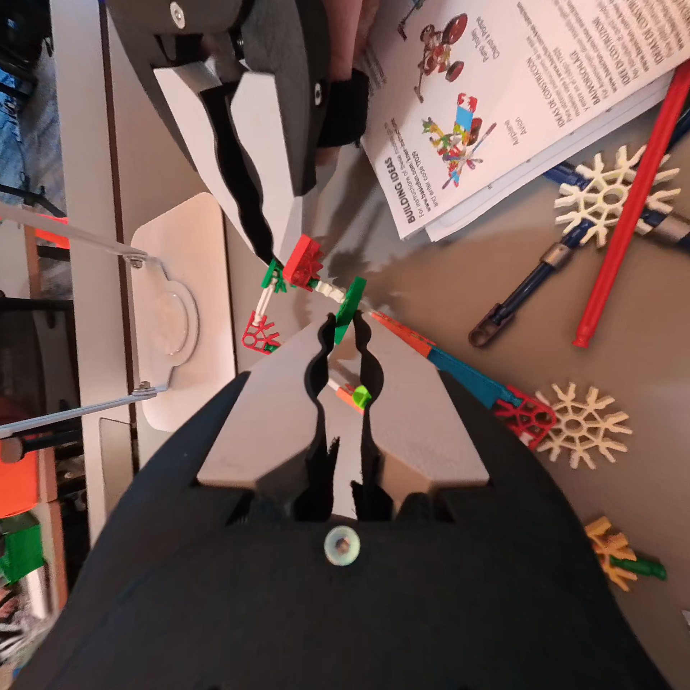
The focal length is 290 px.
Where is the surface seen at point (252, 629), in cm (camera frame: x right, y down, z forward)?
(-1.3, 4.0, 4.1)

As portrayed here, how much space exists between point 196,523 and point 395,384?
0.196 ft

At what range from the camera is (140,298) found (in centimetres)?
32.9

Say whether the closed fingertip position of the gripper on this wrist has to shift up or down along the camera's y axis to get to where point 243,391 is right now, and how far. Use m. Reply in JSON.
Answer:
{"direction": "down", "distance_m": 0.029}

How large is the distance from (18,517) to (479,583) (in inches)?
81.87

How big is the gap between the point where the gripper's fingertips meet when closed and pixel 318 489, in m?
0.130

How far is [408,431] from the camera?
0.074 m

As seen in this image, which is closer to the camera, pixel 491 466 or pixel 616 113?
pixel 491 466

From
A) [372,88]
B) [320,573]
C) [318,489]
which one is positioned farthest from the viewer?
[318,489]

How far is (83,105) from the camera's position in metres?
0.392

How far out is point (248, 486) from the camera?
2.45 inches

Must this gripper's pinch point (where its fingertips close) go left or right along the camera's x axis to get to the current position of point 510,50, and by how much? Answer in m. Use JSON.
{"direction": "right", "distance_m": 0.068}

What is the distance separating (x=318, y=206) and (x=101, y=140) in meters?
0.374

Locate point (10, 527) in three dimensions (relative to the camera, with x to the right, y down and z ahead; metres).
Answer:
(-1.429, 0.779, 1.238)

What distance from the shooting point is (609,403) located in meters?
0.123

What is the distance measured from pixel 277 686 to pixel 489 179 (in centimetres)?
16.4

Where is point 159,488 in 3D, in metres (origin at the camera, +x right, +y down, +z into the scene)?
(-0.040, 0.030, 0.062)

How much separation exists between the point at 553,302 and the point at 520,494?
109 millimetres

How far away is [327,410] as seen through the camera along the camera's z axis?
20.7 centimetres

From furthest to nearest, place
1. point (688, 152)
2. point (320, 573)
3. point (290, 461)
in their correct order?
point (688, 152)
point (290, 461)
point (320, 573)

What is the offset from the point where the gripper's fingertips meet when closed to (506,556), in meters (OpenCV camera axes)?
(0.027, 0.050, -0.104)

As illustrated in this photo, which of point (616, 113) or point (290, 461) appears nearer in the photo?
point (290, 461)

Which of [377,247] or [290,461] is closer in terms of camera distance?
[290,461]

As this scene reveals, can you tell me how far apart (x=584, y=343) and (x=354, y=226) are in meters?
0.138

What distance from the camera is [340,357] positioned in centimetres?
19.9

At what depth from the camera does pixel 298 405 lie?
0.268 ft

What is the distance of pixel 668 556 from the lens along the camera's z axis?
120 millimetres
